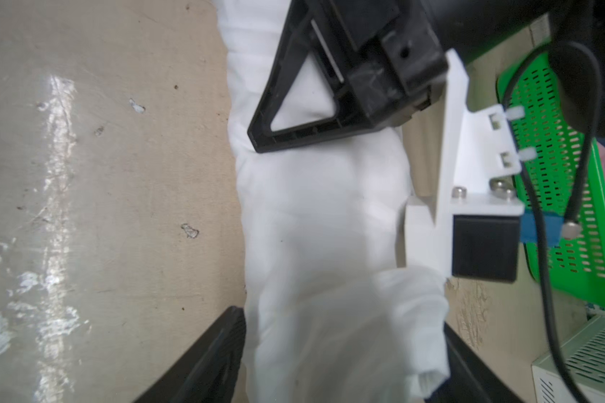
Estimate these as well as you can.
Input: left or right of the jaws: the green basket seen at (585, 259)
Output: Right.
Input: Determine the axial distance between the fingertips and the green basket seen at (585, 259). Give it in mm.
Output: 157 millimetres.
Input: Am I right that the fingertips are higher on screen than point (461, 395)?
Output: Yes.
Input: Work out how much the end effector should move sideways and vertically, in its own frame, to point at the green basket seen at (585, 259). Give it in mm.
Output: Right: 295 millimetres, then down: 111 millimetres.
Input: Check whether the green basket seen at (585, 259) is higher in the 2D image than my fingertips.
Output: Yes.
